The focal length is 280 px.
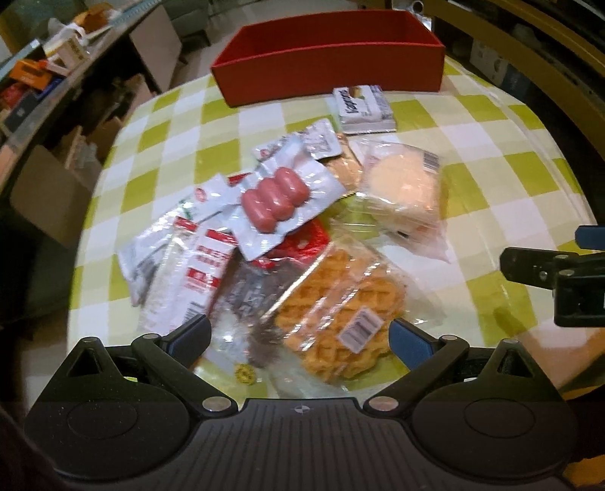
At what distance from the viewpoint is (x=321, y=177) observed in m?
0.214

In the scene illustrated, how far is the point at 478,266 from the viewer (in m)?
0.194

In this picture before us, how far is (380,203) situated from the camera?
189mm

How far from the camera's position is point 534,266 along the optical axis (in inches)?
4.10

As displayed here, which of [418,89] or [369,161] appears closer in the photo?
[369,161]

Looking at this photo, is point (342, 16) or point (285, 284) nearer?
point (285, 284)

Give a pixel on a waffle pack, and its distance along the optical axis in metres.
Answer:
[340, 313], 0.170 metres

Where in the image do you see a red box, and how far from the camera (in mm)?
[329, 60], 269 mm

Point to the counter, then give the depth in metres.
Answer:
[491, 150], 0.235 metres

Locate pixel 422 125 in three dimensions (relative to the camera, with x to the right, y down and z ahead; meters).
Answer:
(0.132, -0.141, 0.264)

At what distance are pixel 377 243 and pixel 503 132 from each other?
221 millimetres

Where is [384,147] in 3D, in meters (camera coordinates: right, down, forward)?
(0.065, -0.086, 0.206)

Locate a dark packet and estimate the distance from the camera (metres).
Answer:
[246, 298], 0.204 metres

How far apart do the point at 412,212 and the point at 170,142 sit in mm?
319

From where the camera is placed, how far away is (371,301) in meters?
0.171

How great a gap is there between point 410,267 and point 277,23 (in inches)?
17.39

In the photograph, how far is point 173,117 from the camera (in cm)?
36.1

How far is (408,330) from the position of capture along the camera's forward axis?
0.372ft

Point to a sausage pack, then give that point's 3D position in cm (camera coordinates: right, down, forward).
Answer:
[280, 199], at (-1.7, -4.2, 21.2)

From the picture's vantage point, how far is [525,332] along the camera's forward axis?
163 millimetres

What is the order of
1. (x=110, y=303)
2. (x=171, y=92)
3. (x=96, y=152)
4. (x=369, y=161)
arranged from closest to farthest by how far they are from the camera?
(x=369, y=161), (x=110, y=303), (x=171, y=92), (x=96, y=152)

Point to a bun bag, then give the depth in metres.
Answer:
[404,192], 0.187 metres

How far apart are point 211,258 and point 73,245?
271mm
